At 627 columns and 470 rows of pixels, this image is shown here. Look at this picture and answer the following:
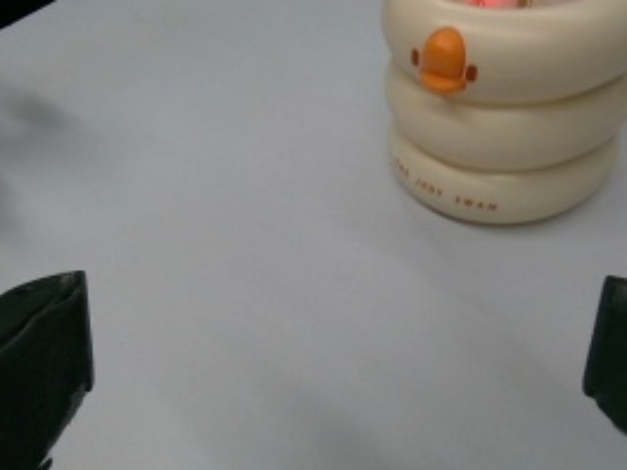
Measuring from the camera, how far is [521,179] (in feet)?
0.703

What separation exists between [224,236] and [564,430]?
17.0 centimetres

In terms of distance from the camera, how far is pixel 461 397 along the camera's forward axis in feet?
0.625

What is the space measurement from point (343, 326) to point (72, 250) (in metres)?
0.158

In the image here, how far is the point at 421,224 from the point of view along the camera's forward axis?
0.248m

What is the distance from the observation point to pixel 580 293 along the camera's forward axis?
21.1 cm

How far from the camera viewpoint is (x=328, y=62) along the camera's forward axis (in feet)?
1.161

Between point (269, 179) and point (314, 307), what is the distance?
0.090 meters

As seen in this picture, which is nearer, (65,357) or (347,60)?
(65,357)

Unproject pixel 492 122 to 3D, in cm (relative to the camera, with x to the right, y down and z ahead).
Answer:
(6.6, -4.2, 19.6)

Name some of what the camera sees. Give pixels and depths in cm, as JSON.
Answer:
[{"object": "holder", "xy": [526, 96], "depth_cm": 18.3}]

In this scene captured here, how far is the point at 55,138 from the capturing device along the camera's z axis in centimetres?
35.0

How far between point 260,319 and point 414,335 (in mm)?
67

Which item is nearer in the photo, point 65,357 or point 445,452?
point 65,357

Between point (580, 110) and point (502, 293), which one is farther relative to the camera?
point (502, 293)

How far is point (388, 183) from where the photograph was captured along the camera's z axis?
269 millimetres

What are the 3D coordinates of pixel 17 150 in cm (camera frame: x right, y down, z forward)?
(-20.5, -5.9, 34.8)

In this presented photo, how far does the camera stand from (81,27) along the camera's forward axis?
46.3 cm
